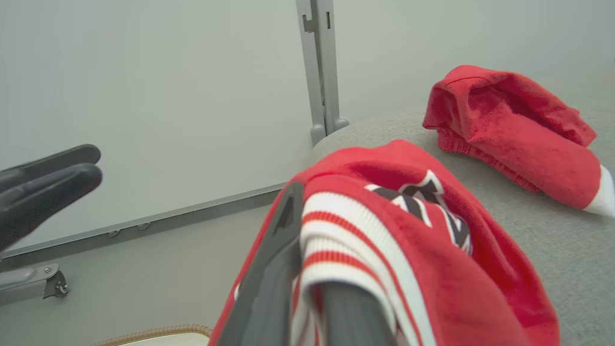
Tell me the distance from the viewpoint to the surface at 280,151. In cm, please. Approximately 80.4 centimeters
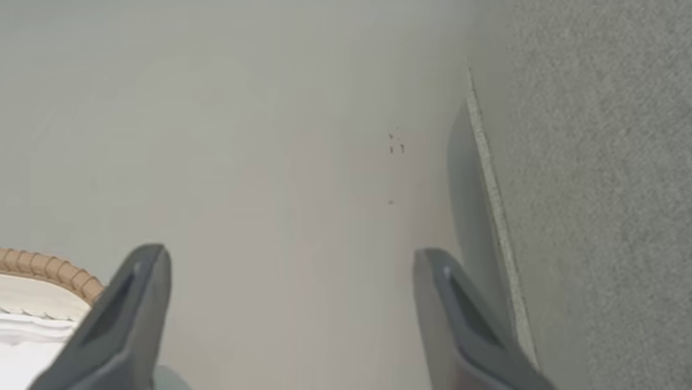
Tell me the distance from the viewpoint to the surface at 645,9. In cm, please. Approximately 20.0 centimeters
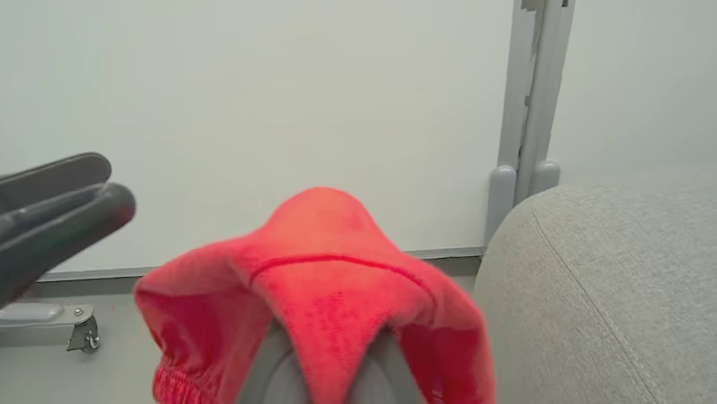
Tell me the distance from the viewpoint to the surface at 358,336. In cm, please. Approximately 7.7 centimeters
